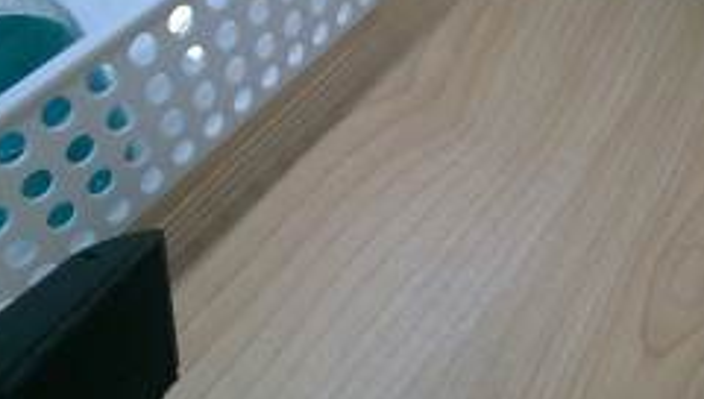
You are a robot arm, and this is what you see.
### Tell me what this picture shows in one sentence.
A white basket with round holes sits on a wood-grain surface, with a black object at the lower left.

### Is it the case that the spot at <107, 183> is closer to the camera than the spot at <198, 168>? Write 1 for yes and 0 for no.
1

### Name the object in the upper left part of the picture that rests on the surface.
A white perforated basket

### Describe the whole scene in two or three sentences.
A light wood-grain surface fills most of the view. At the upper left is a white basket with rows of round holes, and something teal is visible inside it. A black, angular piece, probably part of the gripper, juts in at the lower left.

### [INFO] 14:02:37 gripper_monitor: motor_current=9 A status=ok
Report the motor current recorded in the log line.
The motor current recorded is 9 A.

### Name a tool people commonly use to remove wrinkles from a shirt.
A clothes iron

